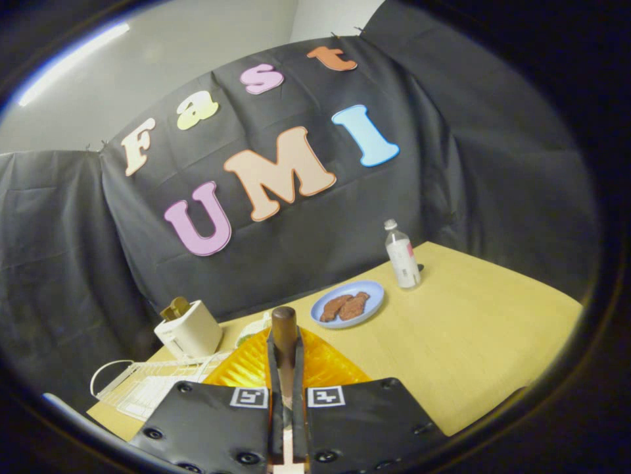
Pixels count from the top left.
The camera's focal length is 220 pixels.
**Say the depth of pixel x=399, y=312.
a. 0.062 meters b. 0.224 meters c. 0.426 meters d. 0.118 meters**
c

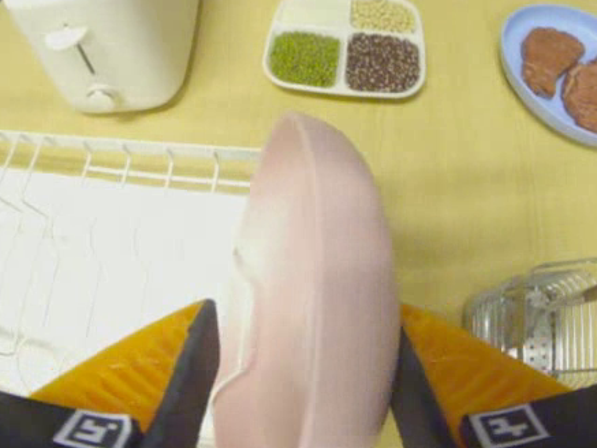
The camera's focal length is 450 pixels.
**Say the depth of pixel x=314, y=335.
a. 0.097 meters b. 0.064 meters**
a

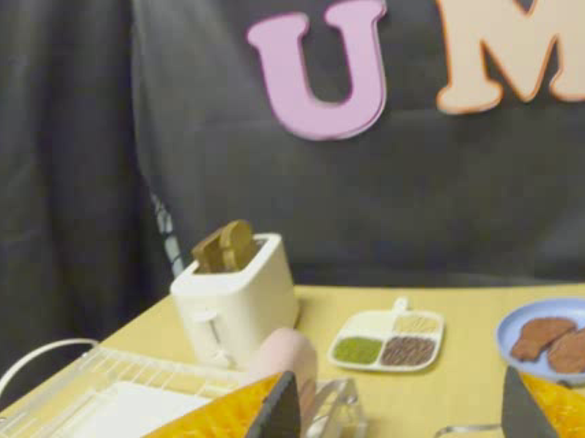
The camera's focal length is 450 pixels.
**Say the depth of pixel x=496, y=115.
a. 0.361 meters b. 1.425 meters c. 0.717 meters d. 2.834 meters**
c

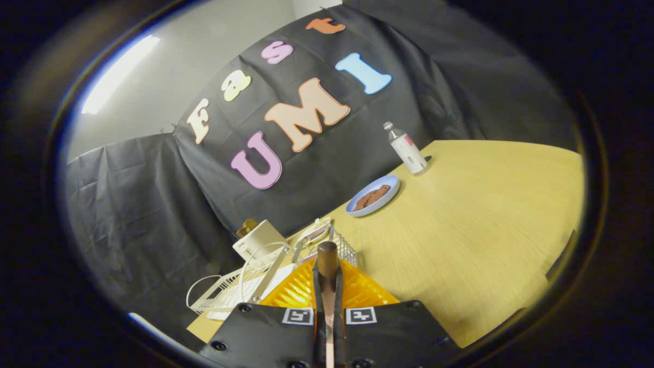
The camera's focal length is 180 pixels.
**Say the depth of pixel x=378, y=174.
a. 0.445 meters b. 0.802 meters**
b

